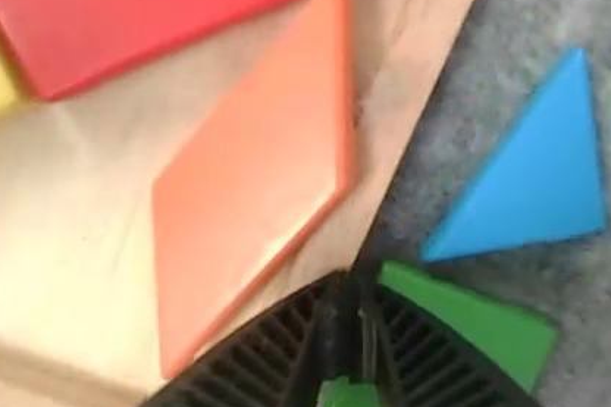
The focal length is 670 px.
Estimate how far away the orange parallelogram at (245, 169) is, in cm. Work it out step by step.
Actual span ≈ 3.0 cm
Endpoints: (198, 127), (313, 230)
Span in the image = √((313 − 198)² + (230 − 127)²) = 154 px
Depth = focal length × actual span / span in the image = 670 × 3.0 / 154 = 13.1 cm
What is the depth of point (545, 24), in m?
0.127
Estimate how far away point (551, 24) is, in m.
0.127
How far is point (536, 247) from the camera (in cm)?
13.5
